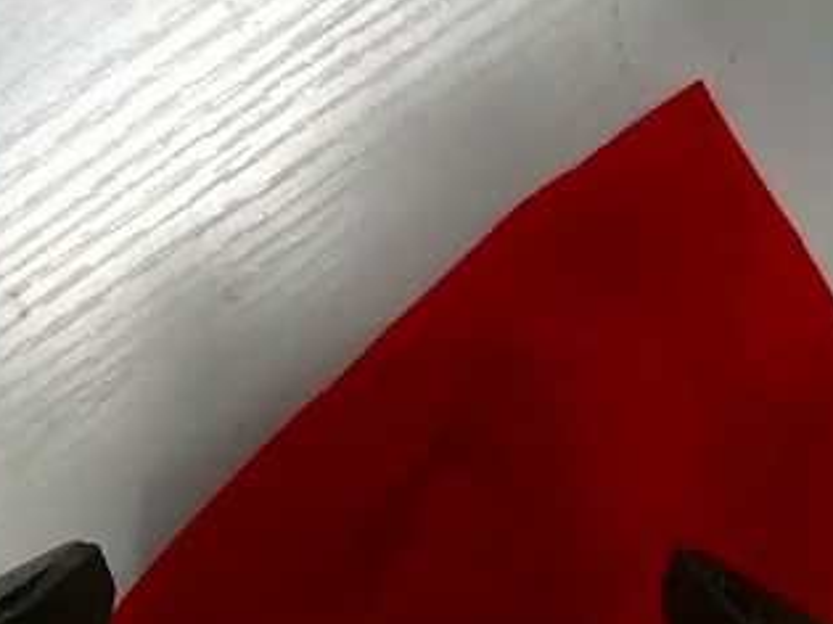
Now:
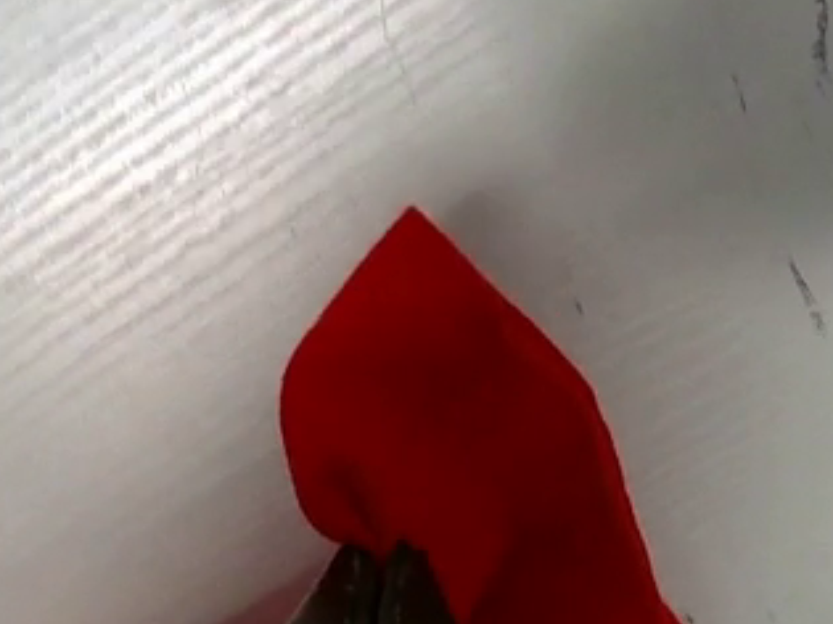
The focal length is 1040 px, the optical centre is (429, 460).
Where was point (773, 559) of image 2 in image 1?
out of view
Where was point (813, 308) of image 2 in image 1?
out of view
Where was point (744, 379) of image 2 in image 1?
out of view
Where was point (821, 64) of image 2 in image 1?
out of view
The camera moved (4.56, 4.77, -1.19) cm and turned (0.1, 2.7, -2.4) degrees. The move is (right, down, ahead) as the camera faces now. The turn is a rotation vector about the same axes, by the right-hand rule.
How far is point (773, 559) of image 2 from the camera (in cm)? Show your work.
Match in image 1: out of view, so can't triangulate
Estimated depth ≈ 20.1 cm
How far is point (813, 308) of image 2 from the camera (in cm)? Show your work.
Match in image 1: out of view, so can't triangulate
Estimated depth ≈ 18.8 cm
